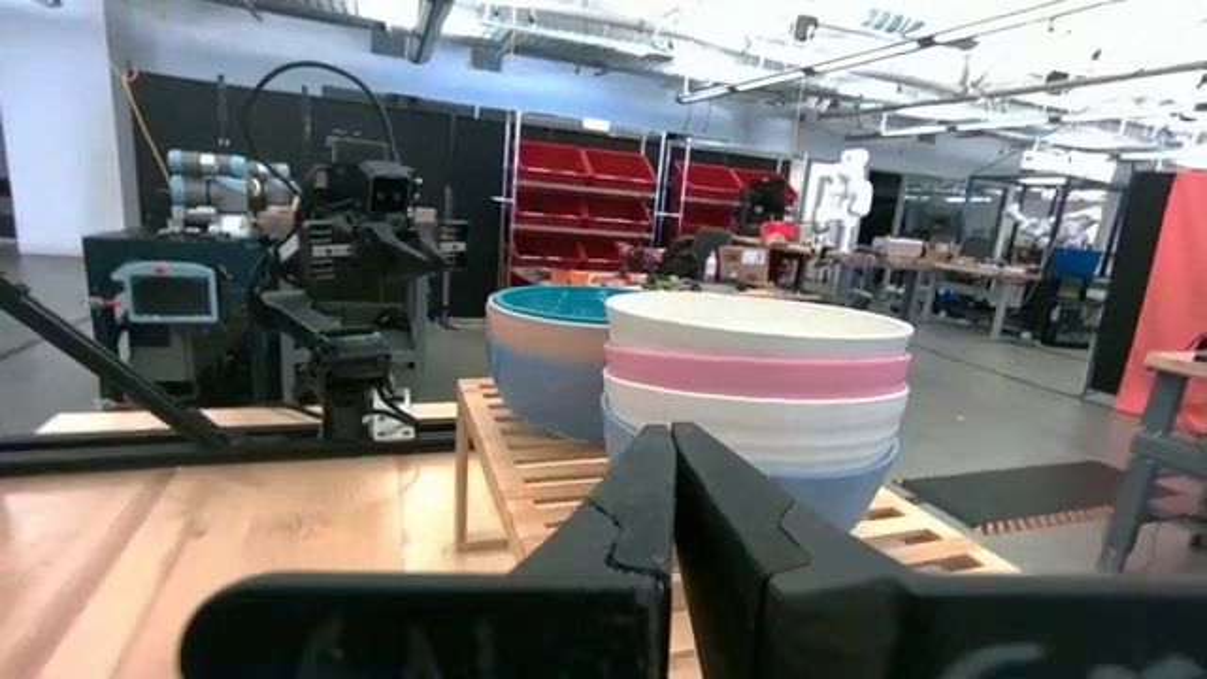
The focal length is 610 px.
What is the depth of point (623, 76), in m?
5.62
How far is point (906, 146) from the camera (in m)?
5.97
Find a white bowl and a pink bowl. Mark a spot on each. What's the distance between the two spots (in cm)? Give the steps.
White bowl: at (672, 321), depth ~ 25.6 cm
Pink bowl: at (730, 376), depth ~ 24.3 cm
Gap in the image plane ~ 3.1 cm
Depth gap = 25.6 - 24.3 = 1.3 cm
Straight-line distance = sqrt(gap in the image plane**2 + depth gap**2) = sqrt(3.1**2 + 1.3**2) = 3.4 cm
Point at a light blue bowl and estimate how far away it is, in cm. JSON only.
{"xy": [836, 491], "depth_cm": 25.3}
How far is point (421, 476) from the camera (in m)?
0.72
